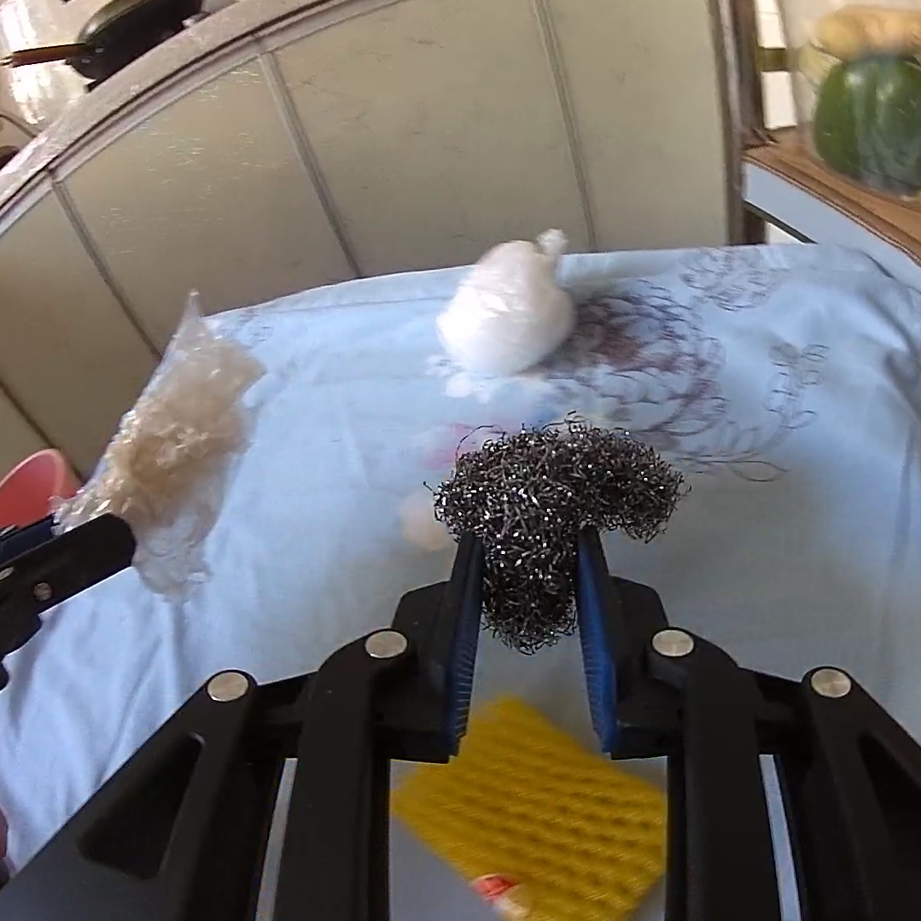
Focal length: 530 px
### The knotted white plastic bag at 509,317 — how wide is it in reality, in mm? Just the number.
67

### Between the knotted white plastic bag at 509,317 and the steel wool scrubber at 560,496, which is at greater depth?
knotted white plastic bag

